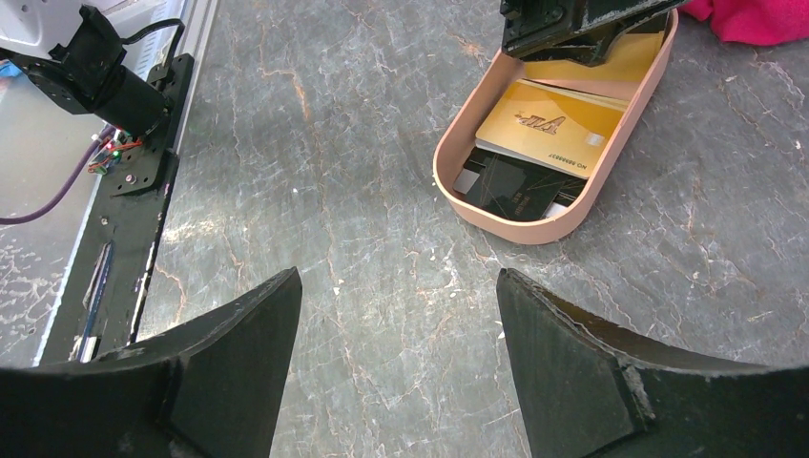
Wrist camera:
The side offset from the fingertips to the red cloth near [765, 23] works out to 22.9 centimetres right.
The red cloth lies ahead of the gripper tips, along the gripper axis, by 18.1 centimetres.
